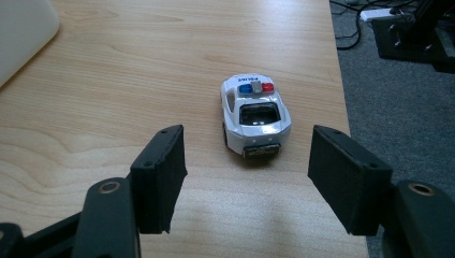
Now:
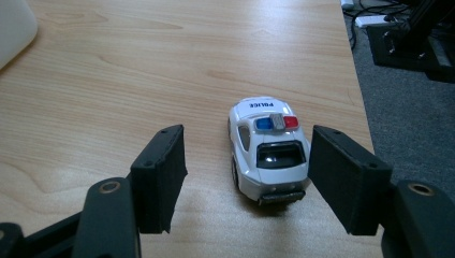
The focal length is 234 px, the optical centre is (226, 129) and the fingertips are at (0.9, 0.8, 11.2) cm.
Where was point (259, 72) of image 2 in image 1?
[249, 55]
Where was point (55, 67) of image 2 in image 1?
[74, 56]
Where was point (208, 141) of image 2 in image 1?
[204, 112]
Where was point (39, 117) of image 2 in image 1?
[63, 96]
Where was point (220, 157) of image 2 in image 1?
[214, 124]
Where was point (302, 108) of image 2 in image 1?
[286, 84]
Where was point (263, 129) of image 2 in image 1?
[244, 93]
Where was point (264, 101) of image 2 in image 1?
[250, 76]
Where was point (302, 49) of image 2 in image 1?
[289, 35]
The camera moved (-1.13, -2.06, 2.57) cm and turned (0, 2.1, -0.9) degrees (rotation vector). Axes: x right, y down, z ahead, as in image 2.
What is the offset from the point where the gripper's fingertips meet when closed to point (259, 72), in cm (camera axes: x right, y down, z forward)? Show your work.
Same point in image 1: (249, 55)
Lens distortion: small
With the camera's turn undone = (249, 55) rotated by (0, -2.1, 0.9) degrees = (242, 56)
Parallax in x = 242 - 259 = -17 px
Pixels from centre = 242 - 226 = 16 px
Depth = (focal length * move right - pixels from centre * move ahead) / parallax = (234 * (-1.13) - 16 * 2.57) / (-17) = (-264.42 - 41.12) / (-17) = -305.54 / (-17) = 18.0 cm
Right of the camera = (x - centre x) * depth / focal length = (259 - 226) * 18.0 / 234 = 2.5 cm
Down from the camera = (y - centre y) * depth / focal length = (72 - 129) * 18.0 / 234 = -4.4 cm
From the fingertips = (right, down, depth) - fingertips = (2.5, -4.4, 18.0) - (0.9, 0.8, 11.2) = (1.6, -5.2, 6.8) cm
Would closing now pinch that exact spot? no
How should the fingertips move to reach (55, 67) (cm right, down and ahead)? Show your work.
Same point in image 1: (74, 56)
Lens distortion: small
With the camera's turn undone = (74, 56) rotated by (0, -2.1, 0.9) degrees = (63, 52)
Parallax in y = 52 - 67 = -15 px
Pixels from centre = 52 - 129 = -77 px
Depth = (focal length * move down - pixels from centre * move ahead) / parallax = (234 * (-2.06) - (-77) * 2.57) / (-15) = (-482.04 - (-197.89)) / (-15) = -284.15 / (-15) = 18.9 cm
Right of the camera: about -14.0 cm
Down from the camera: about -5.1 cm
From the fingertips = (right, down, depth) - fingertips = (-14.0, -5.1, 18.9) - (0.9, 0.8, 11.2) = (-14.9, -5.9, 7.7) cm
Would closing now pinch that exact spot? no
